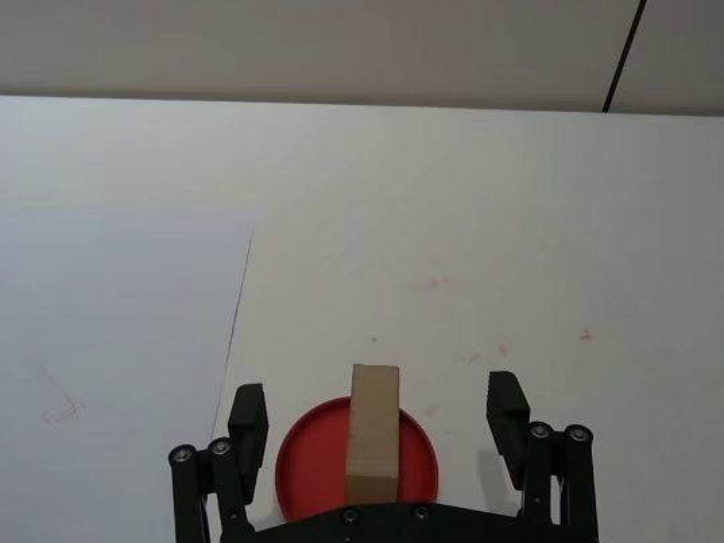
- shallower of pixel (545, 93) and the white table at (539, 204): the white table at (539, 204)
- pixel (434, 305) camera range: 28 cm
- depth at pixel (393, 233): 31 cm
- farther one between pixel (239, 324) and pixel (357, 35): pixel (357, 35)
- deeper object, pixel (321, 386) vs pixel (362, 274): pixel (362, 274)
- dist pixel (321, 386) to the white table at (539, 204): 18 cm
